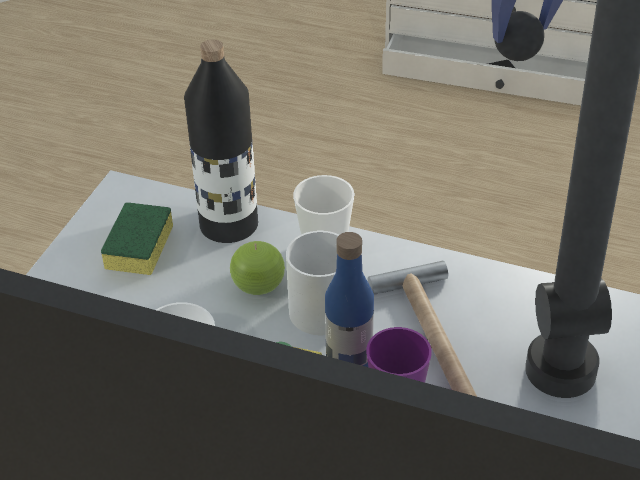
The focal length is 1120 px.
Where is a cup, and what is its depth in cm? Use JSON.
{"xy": [324, 201], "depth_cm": 161.0}
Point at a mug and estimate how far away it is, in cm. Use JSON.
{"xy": [309, 288], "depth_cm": 144.5}
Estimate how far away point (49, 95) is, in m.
3.503
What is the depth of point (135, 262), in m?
1.579
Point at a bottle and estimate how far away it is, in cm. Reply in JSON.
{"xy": [349, 304], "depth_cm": 133.3}
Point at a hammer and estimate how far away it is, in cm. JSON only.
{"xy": [426, 315], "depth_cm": 149.1}
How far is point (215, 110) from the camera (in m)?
1.482
